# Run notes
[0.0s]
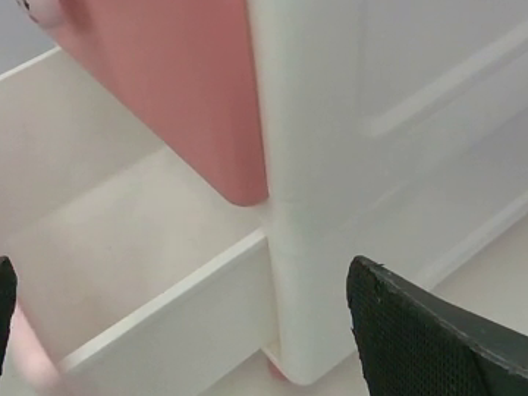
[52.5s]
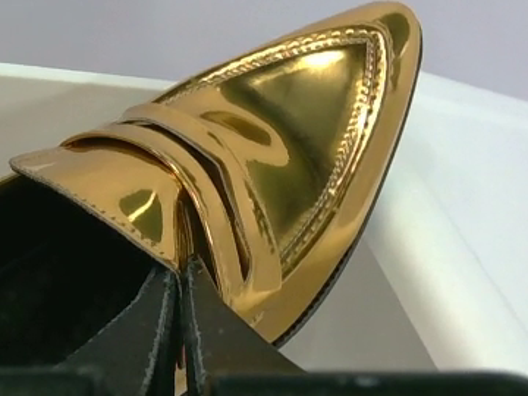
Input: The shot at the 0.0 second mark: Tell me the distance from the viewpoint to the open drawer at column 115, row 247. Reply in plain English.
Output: The picture puts the open drawer at column 115, row 247 at a depth of 0.565 meters.
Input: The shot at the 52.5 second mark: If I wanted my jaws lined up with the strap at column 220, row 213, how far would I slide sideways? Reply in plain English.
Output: The lateral shift required before the jaws line up with the strap at column 220, row 213 is 0.011 meters to the right.
